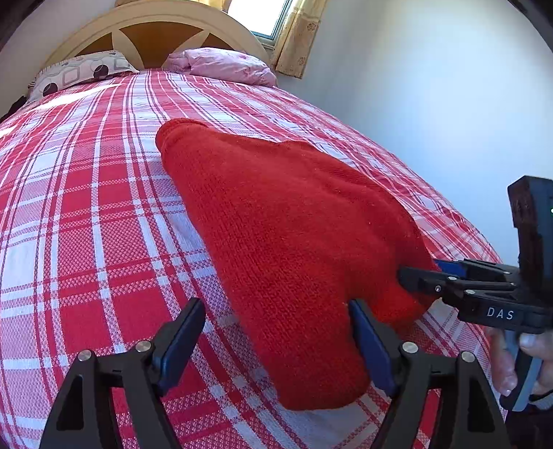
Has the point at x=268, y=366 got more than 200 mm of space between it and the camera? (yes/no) no
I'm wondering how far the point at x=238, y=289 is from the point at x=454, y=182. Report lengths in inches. approx. 61.9 in
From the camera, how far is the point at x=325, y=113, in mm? approx. 923 mm
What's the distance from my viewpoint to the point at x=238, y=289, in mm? approx. 98 mm
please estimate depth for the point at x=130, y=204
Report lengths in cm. approx. 16.4 cm
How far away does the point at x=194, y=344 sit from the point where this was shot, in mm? approx. 89 mm
